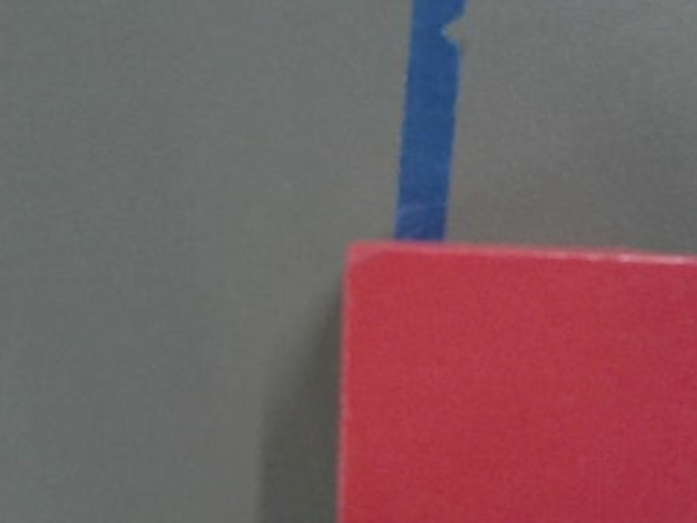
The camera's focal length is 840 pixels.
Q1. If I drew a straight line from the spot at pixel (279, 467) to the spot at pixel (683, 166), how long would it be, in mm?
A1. around 98 millimeters

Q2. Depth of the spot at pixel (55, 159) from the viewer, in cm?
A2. around 16.8 centimeters

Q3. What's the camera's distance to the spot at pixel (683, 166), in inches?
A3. around 6.2 inches

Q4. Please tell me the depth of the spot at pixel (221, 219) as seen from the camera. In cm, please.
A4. around 16.6 centimeters

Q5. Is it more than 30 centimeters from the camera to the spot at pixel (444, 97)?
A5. no

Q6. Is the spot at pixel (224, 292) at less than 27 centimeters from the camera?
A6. yes

